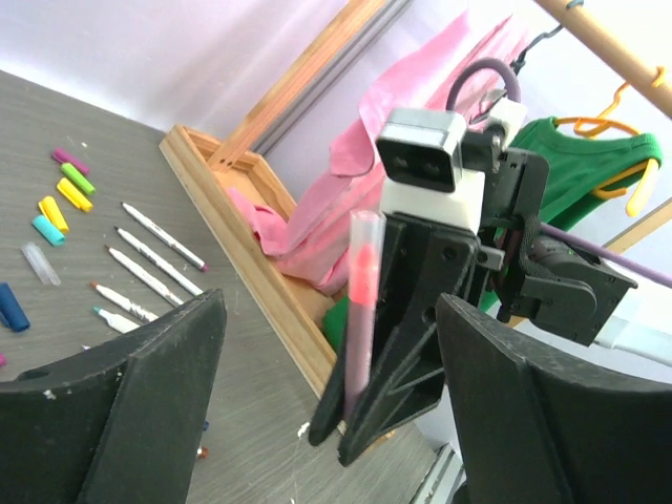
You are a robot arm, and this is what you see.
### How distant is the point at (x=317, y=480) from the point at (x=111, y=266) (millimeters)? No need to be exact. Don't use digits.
Three hundred twenty millimetres

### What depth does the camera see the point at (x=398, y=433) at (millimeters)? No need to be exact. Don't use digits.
Six hundred forty-five millimetres

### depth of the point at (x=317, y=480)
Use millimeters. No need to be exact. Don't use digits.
Four hundred forty-nine millimetres

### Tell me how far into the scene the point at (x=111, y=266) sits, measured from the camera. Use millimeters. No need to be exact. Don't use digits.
Four hundred thirty millimetres

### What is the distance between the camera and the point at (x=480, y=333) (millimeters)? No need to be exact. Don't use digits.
One hundred five millimetres

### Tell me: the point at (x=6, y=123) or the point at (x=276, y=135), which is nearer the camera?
The point at (x=6, y=123)

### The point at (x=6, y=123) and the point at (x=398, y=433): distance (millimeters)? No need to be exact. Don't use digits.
Six hundred sixty-one millimetres

